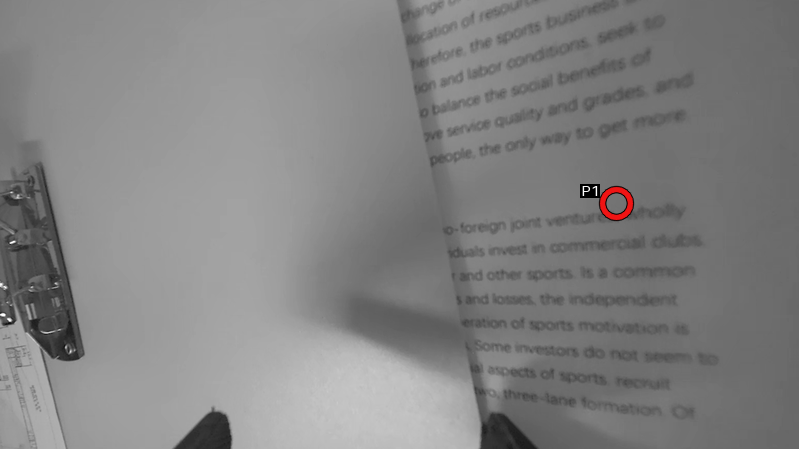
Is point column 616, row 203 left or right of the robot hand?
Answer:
right
